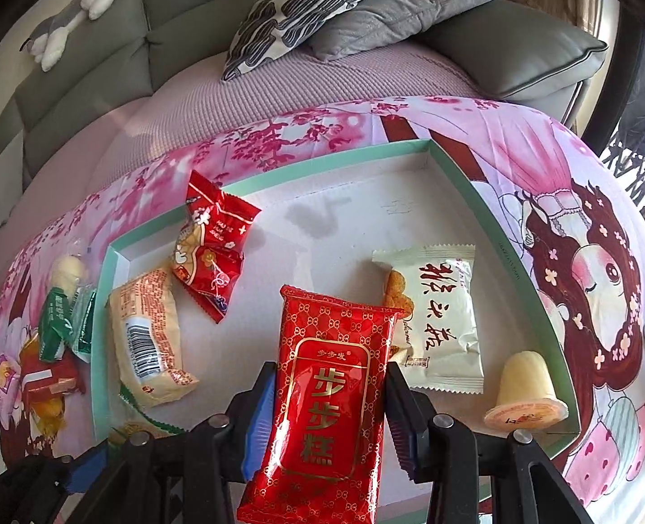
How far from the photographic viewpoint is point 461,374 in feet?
0.41

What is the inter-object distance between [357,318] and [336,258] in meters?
0.07

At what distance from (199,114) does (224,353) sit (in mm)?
372

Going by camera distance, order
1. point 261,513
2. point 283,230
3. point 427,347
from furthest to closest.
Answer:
point 283,230
point 427,347
point 261,513

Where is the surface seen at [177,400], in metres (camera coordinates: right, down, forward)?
(-0.098, 0.089, 0.149)

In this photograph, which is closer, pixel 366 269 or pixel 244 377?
pixel 244 377

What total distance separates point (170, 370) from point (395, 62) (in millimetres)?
480

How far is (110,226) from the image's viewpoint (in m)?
0.26

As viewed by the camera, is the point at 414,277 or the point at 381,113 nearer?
the point at 414,277

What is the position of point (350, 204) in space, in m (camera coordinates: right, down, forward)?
(0.021, -0.044, 0.208)

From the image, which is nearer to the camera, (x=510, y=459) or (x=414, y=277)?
(x=510, y=459)

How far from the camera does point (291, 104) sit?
1.056 feet

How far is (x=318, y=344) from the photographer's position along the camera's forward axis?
11.2cm

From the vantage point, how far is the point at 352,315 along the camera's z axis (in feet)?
0.39

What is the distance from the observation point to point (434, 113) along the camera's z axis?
0.863 feet

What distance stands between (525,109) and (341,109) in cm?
27.2

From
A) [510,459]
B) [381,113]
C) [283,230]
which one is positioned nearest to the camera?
[510,459]

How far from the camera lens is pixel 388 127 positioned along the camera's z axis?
10.04 inches

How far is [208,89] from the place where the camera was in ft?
1.26

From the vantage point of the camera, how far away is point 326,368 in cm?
10.6

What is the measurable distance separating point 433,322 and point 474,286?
4.8cm

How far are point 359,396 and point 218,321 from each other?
0.367 ft

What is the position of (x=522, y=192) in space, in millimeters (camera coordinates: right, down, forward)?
(180, -70, 199)
